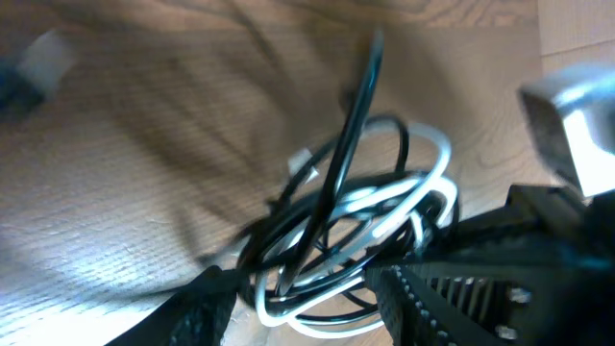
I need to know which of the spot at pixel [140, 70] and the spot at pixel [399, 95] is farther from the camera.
spot at pixel [399, 95]
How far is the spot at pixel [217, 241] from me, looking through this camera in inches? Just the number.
7.8
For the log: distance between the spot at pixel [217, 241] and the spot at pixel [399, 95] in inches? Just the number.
9.4
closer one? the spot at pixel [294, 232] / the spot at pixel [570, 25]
spot at pixel [294, 232]
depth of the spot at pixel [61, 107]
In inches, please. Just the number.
5.8
